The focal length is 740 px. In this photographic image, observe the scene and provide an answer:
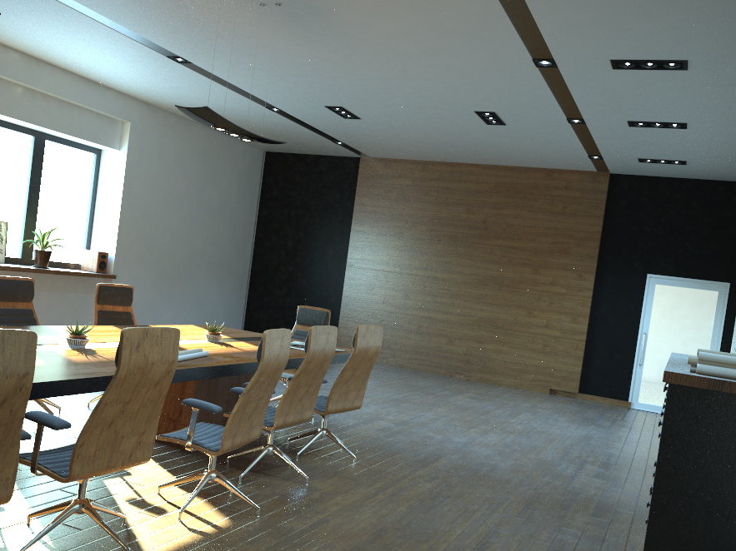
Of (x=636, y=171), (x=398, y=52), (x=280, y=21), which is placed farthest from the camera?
(x=636, y=171)

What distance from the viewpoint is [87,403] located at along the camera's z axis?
668cm

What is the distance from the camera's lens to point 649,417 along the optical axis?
35.7 ft

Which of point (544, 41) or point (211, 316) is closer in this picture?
point (544, 41)

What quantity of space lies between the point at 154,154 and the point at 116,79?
1778 millimetres

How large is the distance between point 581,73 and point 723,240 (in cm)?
552

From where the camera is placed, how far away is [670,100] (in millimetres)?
7614

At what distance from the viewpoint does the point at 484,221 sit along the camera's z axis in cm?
1268

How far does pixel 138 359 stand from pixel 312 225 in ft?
35.4

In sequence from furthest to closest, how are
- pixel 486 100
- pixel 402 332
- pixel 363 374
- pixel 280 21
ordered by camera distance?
pixel 402 332 > pixel 486 100 > pixel 280 21 > pixel 363 374

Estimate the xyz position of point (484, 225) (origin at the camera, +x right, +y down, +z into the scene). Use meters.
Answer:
(2.00, -0.85, 12.67)

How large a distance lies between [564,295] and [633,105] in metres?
4.64

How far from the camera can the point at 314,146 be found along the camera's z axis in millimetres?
13333

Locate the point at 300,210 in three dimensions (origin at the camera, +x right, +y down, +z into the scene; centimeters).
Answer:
(-129, -125, 1423)

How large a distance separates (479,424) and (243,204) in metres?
7.51

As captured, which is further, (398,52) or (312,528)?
(398,52)

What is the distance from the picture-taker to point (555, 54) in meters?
6.72

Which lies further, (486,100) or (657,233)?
(657,233)

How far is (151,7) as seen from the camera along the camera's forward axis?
7.00 m

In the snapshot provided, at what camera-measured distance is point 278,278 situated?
14.3m

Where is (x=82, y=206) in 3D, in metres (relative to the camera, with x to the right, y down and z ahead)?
(-4.28, -1.04, 11.20)

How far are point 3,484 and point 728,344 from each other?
10.8m

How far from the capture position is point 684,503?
3477 millimetres
